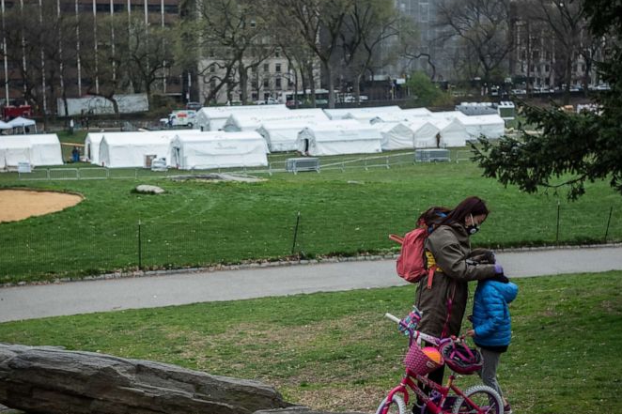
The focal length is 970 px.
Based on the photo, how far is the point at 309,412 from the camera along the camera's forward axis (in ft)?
31.6

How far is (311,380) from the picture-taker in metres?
13.4

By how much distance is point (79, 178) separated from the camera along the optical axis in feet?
152

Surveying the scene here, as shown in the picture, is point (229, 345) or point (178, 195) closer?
point (229, 345)

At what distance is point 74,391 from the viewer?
10.5 metres

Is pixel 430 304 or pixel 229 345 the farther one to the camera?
pixel 229 345

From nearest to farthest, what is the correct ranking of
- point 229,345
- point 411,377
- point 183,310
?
point 411,377 < point 229,345 < point 183,310

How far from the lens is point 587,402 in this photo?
10380 millimetres

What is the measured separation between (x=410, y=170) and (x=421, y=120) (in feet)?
56.6

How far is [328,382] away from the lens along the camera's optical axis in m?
13.2

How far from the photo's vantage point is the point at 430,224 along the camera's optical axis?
8.84 m

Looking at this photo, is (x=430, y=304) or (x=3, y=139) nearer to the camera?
(x=430, y=304)

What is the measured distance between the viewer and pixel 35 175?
1958 inches

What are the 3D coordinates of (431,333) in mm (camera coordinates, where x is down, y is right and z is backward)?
(1140, 1085, -8722)

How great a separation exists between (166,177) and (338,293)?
25.7 m

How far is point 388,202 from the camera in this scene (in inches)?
1421

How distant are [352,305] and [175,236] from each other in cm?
1108

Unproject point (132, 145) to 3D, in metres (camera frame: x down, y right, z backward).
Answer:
(-3.45, -10.07, -55.10)

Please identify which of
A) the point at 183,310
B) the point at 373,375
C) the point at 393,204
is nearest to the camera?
the point at 373,375

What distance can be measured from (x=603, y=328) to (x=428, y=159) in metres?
40.4

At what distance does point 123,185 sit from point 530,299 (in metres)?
26.4

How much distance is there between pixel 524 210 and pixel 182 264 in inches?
529

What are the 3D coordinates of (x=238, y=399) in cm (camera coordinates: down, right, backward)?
(212, -80, -1066)
